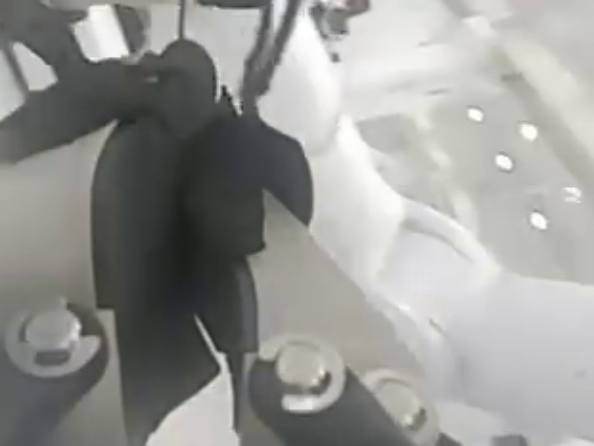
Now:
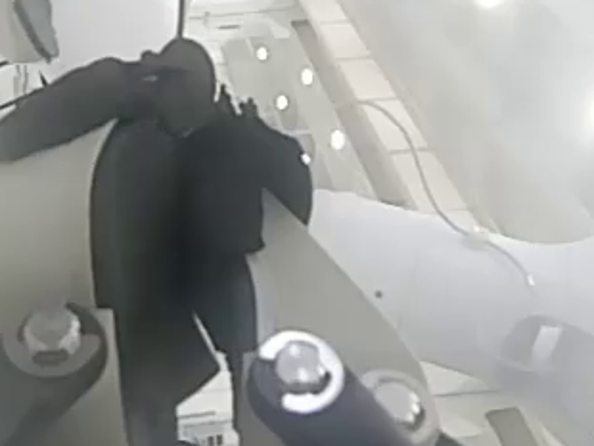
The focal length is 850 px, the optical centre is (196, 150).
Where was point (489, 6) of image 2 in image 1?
out of view
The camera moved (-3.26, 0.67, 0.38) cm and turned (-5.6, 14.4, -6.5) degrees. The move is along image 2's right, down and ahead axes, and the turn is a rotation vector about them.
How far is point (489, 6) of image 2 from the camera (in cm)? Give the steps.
In image 1: out of view, so can't triangulate
Depth ≈ 589.1 cm
